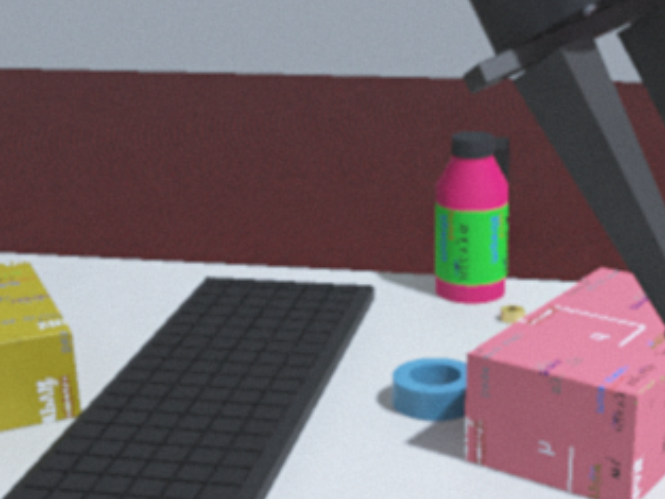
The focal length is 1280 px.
Measured from the camera, is the keyboard @ (190, 423) farther than the bottle @ (470, 224)?
a: No
b: Yes
Answer:
a
Measured from the camera, is the box @ (593, 391) farther than the point at (474, 160)?
a: No
b: Yes
Answer:
a
Measured from the camera, is the point at (587, 190) farther than the point at (66, 347)?
a: No
b: Yes
Answer:
a
Measured from the camera, is the point at (326, 330) farther than the point at (629, 451)?
a: Yes
b: No
Answer:
a
Depth estimate for the point at (132, 393), please.
a: 763 mm
b: 308 mm
c: 485 mm
Answer:
a
